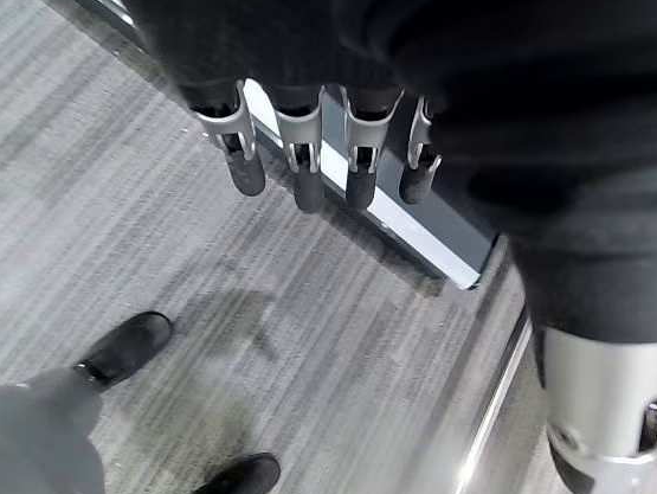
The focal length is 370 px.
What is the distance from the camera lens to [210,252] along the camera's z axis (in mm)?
567

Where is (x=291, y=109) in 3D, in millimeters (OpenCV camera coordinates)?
(-13, -48, 137)

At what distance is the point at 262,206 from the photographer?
0.600 meters

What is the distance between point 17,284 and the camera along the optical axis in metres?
0.489

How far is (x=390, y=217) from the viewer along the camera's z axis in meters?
0.511

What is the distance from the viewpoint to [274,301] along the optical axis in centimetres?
58.8

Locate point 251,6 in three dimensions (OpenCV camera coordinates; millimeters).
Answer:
(-13, -40, 67)

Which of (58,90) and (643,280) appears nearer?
(643,280)

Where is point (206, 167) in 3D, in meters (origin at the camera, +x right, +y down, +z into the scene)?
(-0.181, -0.117, 0.579)

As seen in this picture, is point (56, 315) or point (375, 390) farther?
point (375, 390)

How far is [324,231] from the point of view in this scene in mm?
629

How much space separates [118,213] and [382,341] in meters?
0.449

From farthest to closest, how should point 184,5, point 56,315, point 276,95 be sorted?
point 56,315, point 276,95, point 184,5

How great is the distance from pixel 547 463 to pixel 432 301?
0.416m

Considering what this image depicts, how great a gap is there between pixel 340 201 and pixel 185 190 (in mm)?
229

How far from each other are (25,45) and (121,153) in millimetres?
172

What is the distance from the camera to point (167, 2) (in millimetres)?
69

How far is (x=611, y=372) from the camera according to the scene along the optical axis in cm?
6.3

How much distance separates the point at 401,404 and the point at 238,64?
2.129 feet

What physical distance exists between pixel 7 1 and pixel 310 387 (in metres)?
0.672

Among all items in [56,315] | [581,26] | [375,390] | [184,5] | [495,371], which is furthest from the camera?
[495,371]

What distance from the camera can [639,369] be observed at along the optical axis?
6.1 cm

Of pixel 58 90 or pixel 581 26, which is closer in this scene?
pixel 581 26
